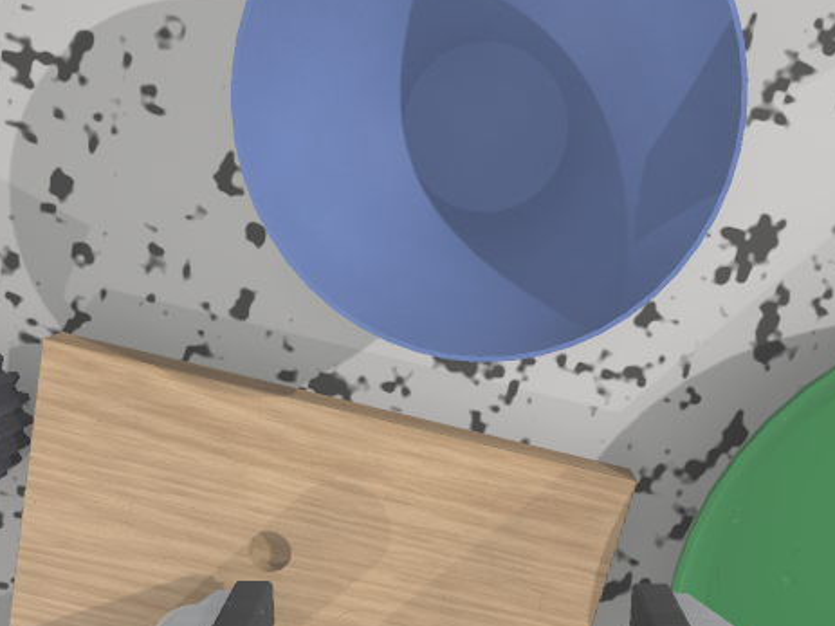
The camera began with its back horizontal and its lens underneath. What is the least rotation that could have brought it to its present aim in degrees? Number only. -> 10
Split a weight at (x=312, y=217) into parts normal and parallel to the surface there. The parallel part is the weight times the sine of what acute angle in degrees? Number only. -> 61
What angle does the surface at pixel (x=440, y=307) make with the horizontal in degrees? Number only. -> 60
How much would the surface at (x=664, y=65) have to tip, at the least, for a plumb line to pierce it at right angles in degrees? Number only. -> 58
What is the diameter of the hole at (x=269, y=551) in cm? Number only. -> 1.2
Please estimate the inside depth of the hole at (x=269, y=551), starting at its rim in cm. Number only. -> 0.5
